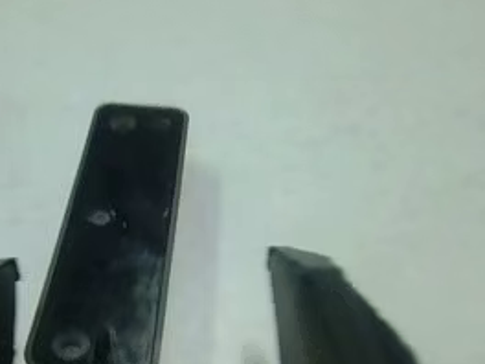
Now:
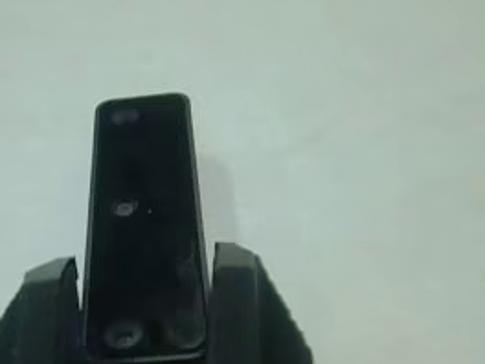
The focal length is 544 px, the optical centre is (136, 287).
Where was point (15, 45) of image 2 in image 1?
[49, 31]
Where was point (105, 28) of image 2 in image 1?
[138, 16]
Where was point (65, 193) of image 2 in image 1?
hidden
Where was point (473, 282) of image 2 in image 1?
out of view
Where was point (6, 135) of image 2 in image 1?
[45, 121]
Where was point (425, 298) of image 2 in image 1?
[460, 291]
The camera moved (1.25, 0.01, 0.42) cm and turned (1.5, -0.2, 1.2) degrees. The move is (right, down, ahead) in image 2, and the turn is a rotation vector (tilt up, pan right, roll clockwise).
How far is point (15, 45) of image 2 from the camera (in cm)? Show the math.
Match in image 1: (49, 31)
Lens distortion: small
Without the rotation = (49, 31) rotated by (-1.5, 0.2, -1.2) degrees = (47, 50)
Disparity in x = 47 - 15 = 32 px
Pixels from centre = 47 - 136 = -89 px
Depth = (focal length * move right - pixels from centre * move ahead) / disparity = (544 * 1.25 - (-89) * 0.42) / 32 = (680 - (-37.38)) / 32 = 717.38 / 32 = 22.4 cm
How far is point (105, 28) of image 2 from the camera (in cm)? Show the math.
Match in image 1: (138, 16)
Lens distortion: small
Without the rotation = (138, 16) rotated by (-1.5, 0.2, -1.2) degrees = (134, 34)
Disparity in x = 134 - 105 = 29 px
Pixels from centre = 134 - 136 = -2 px
Depth = (focal length * move right - pixels from centre * move ahead) / disparity = (544 * 1.25 - (-2) * 0.42) / 29 = (680 - (-0.84)) / 29 = 680.84 / 29 = 23.5 cm
